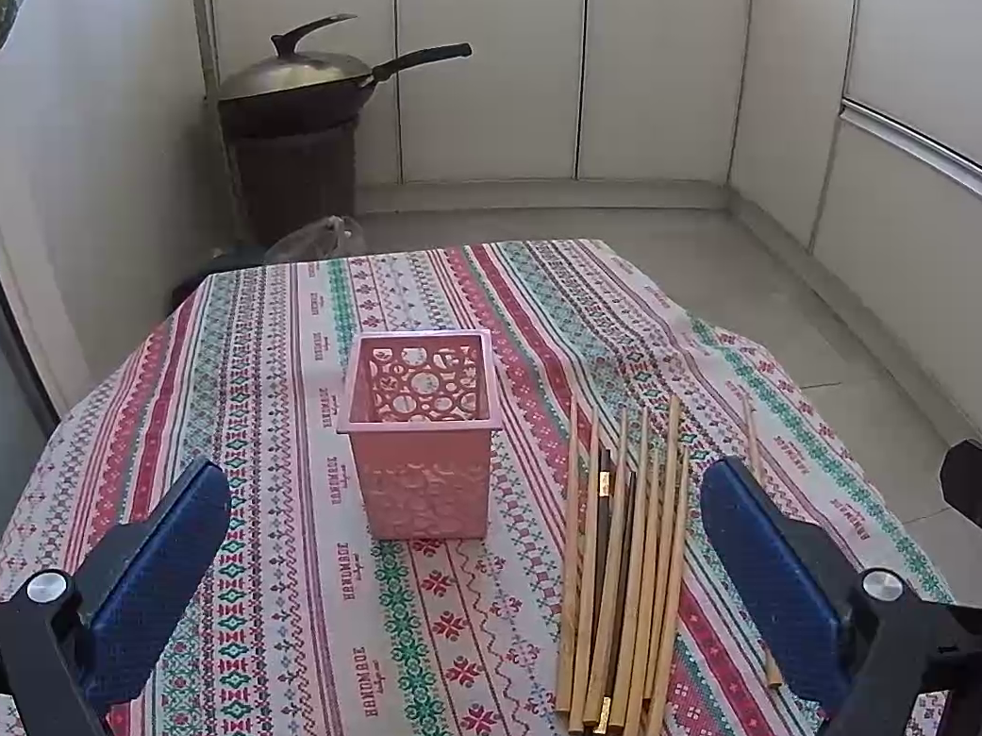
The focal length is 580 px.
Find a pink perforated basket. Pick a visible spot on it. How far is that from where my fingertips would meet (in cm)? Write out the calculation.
Where the fingertips would meet: pixel (467, 456), depth ≈ 13.1 cm
Pink perforated basket: pixel (424, 401), depth ≈ 34.1 cm
Forward = object depth − fingertip depth = 34.1 − 13.1 = 21.0 cm
Right of the fingertips ≈ -2.6 cm
Down from the fingertips ≈ 2.2 cm
Straight-line distance = √(forward² + right² + down²) = √(21.0² + (-2.6)² + 2.2²) = 21.3 cm
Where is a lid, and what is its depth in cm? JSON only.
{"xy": [282, 73], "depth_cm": 89.6}
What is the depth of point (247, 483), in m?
0.352
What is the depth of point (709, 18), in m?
1.122
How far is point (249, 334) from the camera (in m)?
0.492
